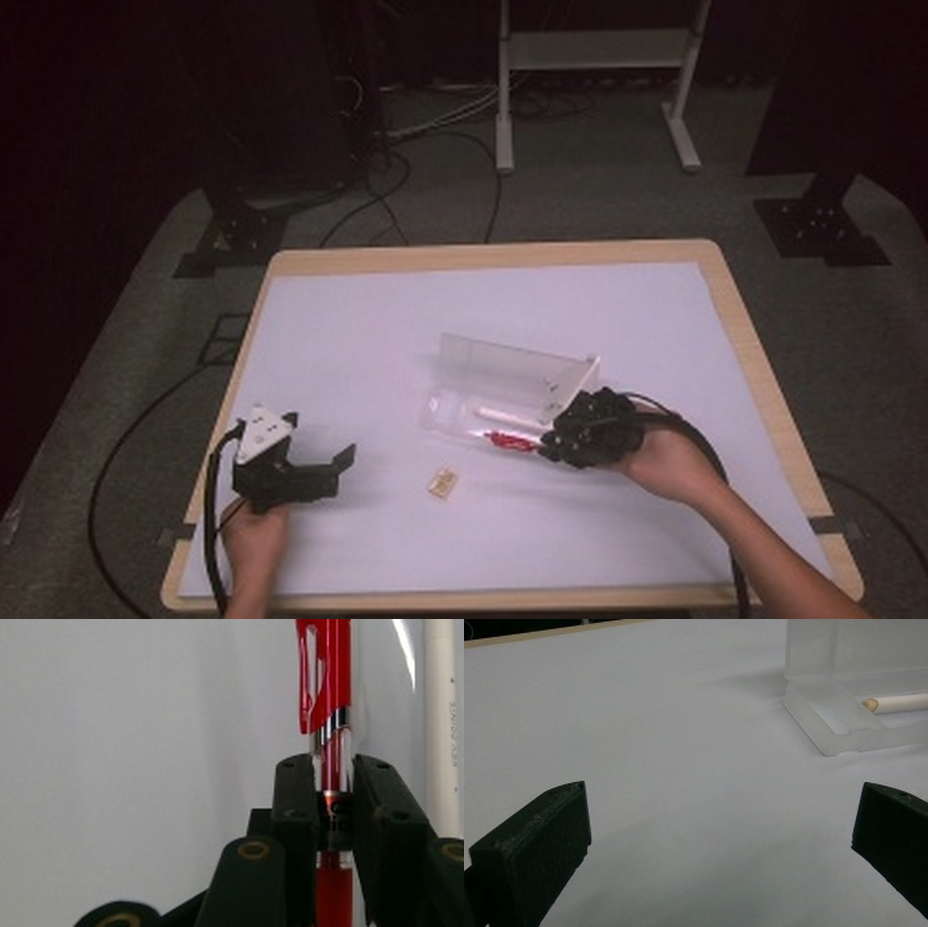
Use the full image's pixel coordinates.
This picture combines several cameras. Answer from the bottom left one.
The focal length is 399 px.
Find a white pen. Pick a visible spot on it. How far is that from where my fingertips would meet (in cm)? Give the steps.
Where the fingertips would meet: at (322, 780), depth ≈ 11.2 cm
White pen: at (441, 704), depth ≈ 16.6 cm
Forward = object depth − fingertip depth = 16.6 − 11.2 = 5.4 cm
Right of the fingertips ≈ 5.4 cm
Down from the fingertips ≈ -2.9 cm
Total distance = √(forward² + right² + down²) = √(5.4² + 5.4² + (-2.9)²) = 8.2 cm
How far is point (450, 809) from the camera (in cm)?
15.7
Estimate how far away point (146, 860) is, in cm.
15.5
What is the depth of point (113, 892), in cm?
15.2
